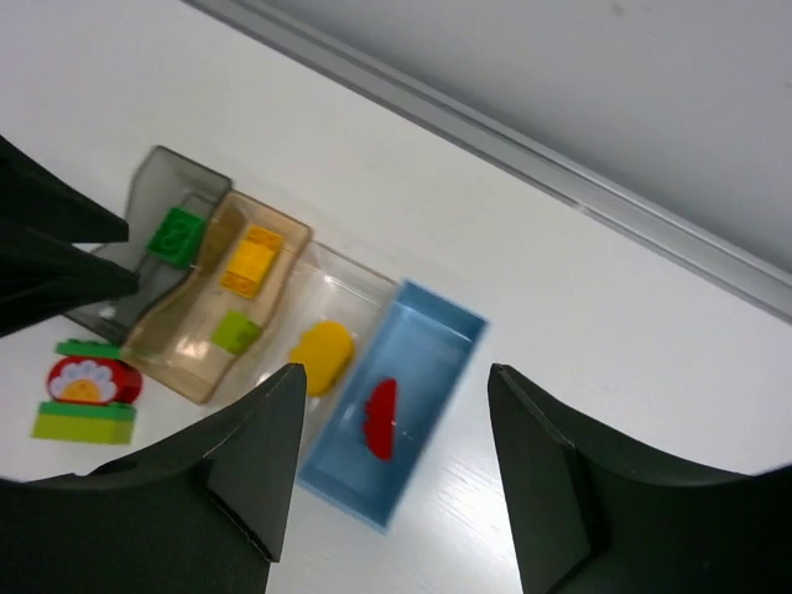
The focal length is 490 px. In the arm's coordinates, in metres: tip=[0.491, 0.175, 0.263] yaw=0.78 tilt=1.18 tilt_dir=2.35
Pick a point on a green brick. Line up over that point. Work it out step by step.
Green brick: pixel (175, 241)
Spot straight below the gripper: (400, 431)
Gap right in the image: about -0.202 m
Gap up in the image: about 0.164 m
Image right, in the arm's axes = (cos(yaw), sin(yaw)) = (cos(0.78), sin(0.78)) = (0.711, 0.703)
Image up, in the arm's axes = (-sin(yaw), cos(yaw)) = (-0.703, 0.711)
Move = gap right * image right + gap up * image up = -0.202 * (0.711, 0.703) + 0.164 * (-0.703, 0.711) = (-0.259, -0.025) m
Goal = tip + move = (0.491, 0.175) + (-0.259, -0.025) = (0.232, 0.150) m
Distance to move = sqrt((-0.259)^2 + (-0.025)^2) = 0.260 m
Lined up before the move (within 0.02 m)? 0.260 >= 0.02, so no
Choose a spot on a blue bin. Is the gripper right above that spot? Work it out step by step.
Blue bin: pixel (427, 337)
Spot straight below the gripper: (400, 431)
Gap right in the image: about 0.024 m
Gap up in the image: about 0.080 m
Image right, in the arm's axes = (cos(yaw), sin(yaw)) = (cos(0.78), sin(0.78)) = (0.711, 0.703)
Image up, in the arm's axes = (-sin(yaw), cos(yaw)) = (-0.703, 0.711)
Move = gap right * image right + gap up * image up = 0.024 * (0.711, 0.703) + 0.080 * (-0.703, 0.711) = (-0.039, 0.074) m
Goal = tip + move = (0.491, 0.175) + (-0.039, 0.074) = (0.452, 0.249) m
Distance to move = sqrt((-0.039)^2 + 0.074^2) = 0.084 m
Lined up (within 0.02 m)? 0.084 >= 0.02, so no
